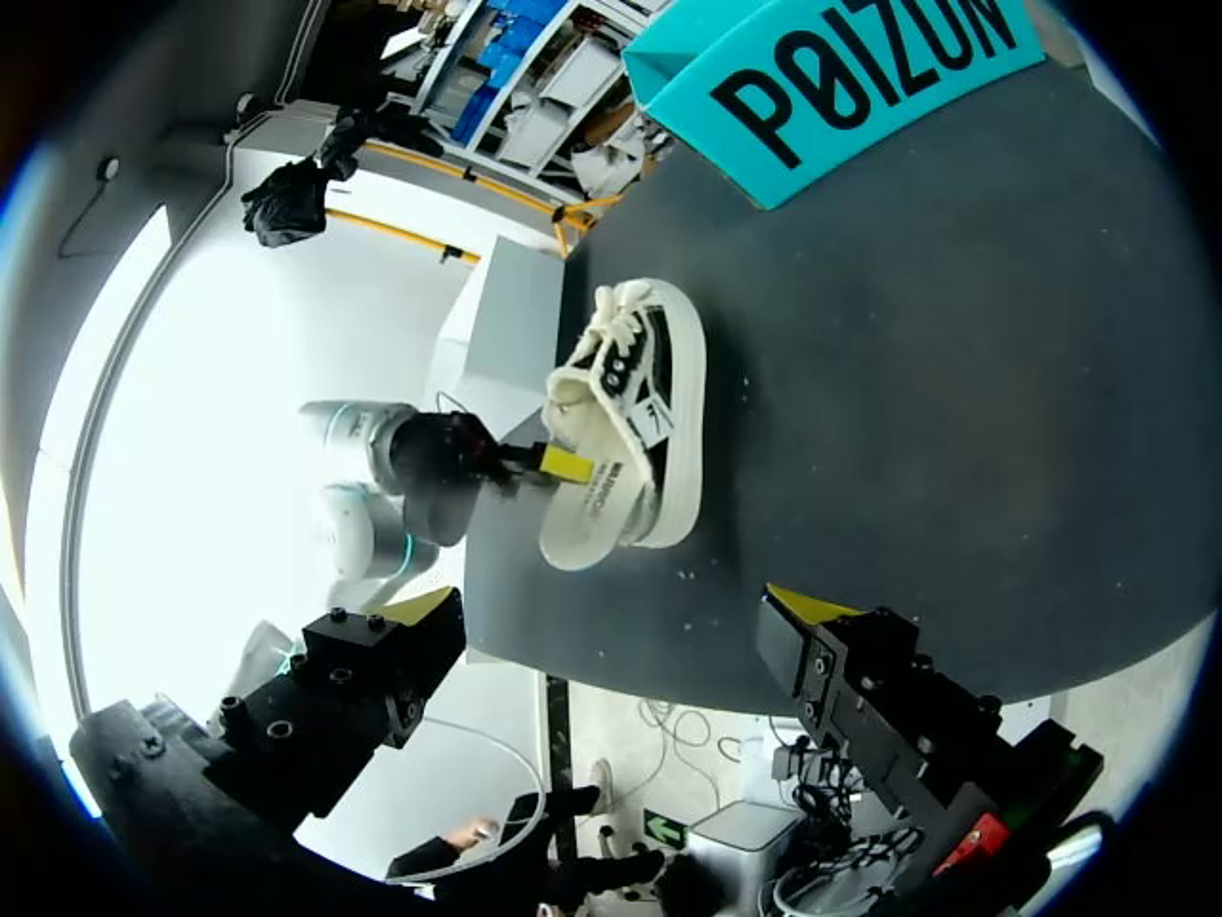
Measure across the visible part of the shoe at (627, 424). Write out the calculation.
True size: about 13.5 cm
Edges: (544, 423), (701, 425)
Size in pixels = sqrt((701 - 544)^2 + (425 - 423)^2) = 157 px
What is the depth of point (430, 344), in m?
1.722
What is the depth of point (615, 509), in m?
0.296
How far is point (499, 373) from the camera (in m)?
0.547
